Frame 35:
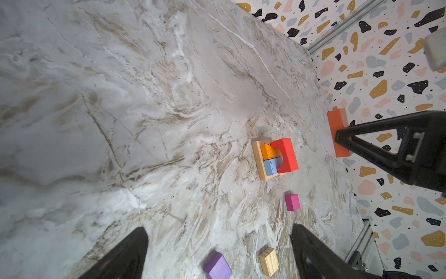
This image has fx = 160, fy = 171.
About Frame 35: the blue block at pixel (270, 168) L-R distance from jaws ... 10.0 cm to the right.
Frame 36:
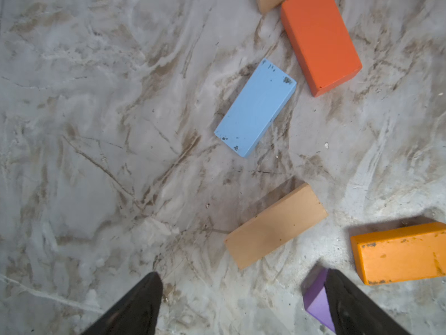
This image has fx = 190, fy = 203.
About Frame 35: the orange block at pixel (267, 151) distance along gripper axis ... 21.3 cm.
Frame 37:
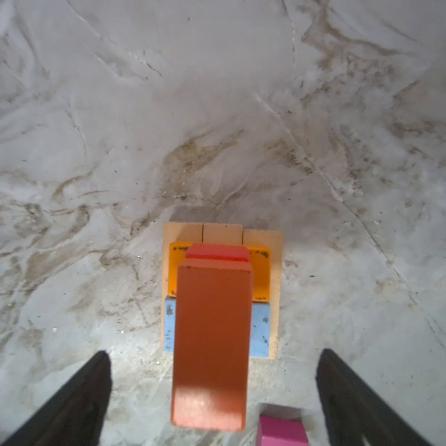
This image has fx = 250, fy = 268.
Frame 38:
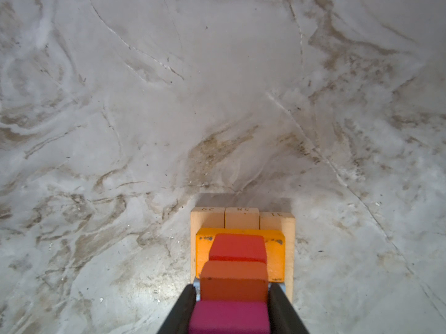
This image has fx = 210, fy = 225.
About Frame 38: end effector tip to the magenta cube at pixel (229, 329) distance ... 2.0 cm.
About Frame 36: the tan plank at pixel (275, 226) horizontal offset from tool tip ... 2.3 cm to the right.
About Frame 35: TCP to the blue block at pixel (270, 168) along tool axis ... 19.5 cm.
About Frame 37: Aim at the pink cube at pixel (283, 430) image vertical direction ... Down.
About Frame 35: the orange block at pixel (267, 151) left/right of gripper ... Right.
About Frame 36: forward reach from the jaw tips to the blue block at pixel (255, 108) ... 7.7 cm.
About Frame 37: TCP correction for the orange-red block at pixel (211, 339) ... 0.0 cm to the left, then 0.8 cm up.
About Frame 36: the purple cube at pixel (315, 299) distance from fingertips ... 7.2 cm.
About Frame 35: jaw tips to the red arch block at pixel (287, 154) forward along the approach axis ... 19.3 cm.
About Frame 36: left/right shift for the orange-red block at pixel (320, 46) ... 5.1 cm to the right.
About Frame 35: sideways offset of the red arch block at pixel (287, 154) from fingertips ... 12.5 cm to the right.
